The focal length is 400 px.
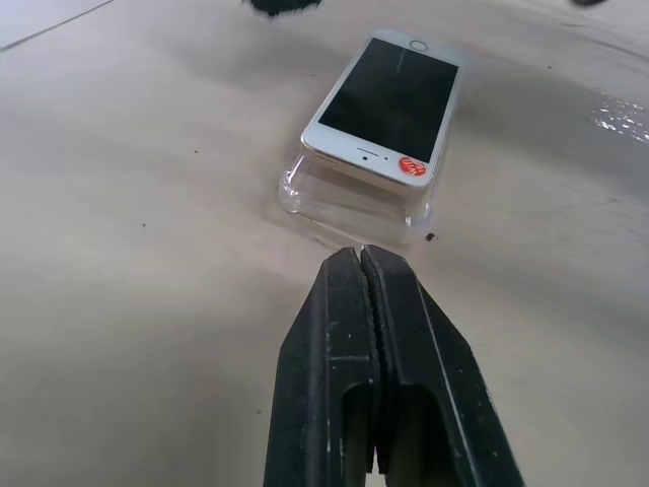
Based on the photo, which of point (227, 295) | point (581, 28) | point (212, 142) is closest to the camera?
point (227, 295)

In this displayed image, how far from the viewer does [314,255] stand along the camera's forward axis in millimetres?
132

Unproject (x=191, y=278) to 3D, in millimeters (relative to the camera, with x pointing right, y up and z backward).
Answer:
(-39, -10, -117)

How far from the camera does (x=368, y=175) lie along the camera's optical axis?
0.143 meters

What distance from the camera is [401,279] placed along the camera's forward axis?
2.93 inches

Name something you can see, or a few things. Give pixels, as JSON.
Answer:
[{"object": "clear plastic phone case", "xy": [345, 198]}]

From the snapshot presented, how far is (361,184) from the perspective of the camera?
0.146 metres

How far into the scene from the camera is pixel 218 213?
0.442ft

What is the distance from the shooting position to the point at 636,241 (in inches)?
6.52

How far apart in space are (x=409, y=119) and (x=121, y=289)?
0.404ft

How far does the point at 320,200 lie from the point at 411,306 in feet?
0.269

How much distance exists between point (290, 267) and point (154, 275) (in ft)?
0.132

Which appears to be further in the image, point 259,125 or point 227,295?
point 259,125

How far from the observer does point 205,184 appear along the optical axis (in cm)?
14.2

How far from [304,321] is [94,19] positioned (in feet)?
0.663

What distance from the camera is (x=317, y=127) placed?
151 millimetres

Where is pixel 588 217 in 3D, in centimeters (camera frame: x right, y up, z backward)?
(11.4, 1.2, -17.0)

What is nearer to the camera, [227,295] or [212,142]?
[227,295]
